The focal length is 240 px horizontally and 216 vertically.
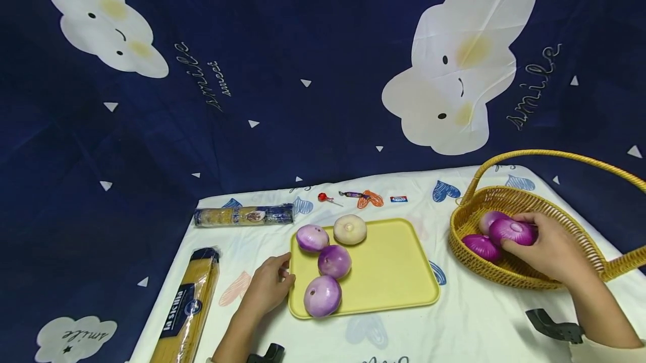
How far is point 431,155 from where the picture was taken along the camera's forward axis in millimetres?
688

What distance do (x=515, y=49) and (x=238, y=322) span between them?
2.498ft

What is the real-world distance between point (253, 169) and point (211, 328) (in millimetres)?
414

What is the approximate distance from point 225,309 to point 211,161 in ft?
1.30

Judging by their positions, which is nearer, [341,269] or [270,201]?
[341,269]

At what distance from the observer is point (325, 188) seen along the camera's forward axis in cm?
72.0

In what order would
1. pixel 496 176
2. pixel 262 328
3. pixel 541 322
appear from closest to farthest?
pixel 541 322 → pixel 262 328 → pixel 496 176

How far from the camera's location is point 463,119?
22.49 inches

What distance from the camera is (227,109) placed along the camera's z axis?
0.52m

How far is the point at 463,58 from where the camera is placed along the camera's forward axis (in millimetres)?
498

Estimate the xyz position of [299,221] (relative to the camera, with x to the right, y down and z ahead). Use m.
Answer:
(-0.080, 0.118, 0.629)

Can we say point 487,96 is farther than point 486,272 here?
Yes

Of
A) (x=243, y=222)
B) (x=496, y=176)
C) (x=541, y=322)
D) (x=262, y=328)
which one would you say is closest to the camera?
(x=541, y=322)

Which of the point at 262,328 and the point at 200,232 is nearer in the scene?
the point at 262,328

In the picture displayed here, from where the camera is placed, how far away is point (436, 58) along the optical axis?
0.46 metres

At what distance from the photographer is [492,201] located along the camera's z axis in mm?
598

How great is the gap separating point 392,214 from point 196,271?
487mm

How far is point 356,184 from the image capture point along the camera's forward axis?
72.3cm

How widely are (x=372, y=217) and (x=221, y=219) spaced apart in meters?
0.40

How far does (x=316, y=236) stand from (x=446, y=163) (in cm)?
47.1

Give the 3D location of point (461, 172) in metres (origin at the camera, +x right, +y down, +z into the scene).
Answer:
(0.398, -0.030, 0.713)

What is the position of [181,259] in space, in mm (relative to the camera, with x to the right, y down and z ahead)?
(-359, 211, 574)

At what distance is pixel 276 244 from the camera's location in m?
0.58
